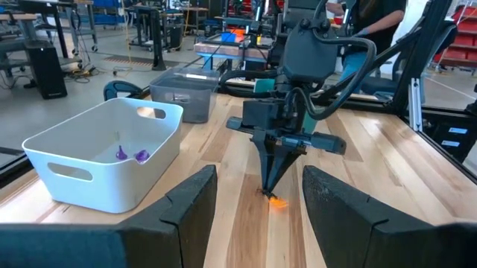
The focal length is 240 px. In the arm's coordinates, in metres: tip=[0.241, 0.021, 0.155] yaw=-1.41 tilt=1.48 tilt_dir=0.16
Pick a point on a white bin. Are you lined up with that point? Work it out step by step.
White bin: pixel (92, 181)
Spot straight below the gripper: below the image
Offset right in the image: about -0.177 m
Offset up in the image: about 0.138 m
Image right, in the arm's axes = (cos(yaw), sin(yaw)) = (cos(-1.41), sin(-1.41)) = (0.160, -0.987)
Image up, in the arm's axes = (-sin(yaw), cos(yaw)) = (0.987, 0.160)
Move = offset right * image right + offset up * image up = -0.177 * (0.160, -0.987) + 0.138 * (0.987, 0.160) = (0.108, 0.197) m
New position = tip + move = (0.241, 0.021) + (0.108, 0.197) = (0.349, 0.218) m
Length of the move = sqrt(0.108^2 + 0.197^2) = 0.225 m
Lined up (within 0.02 m)? 0.225 >= 0.02, so no
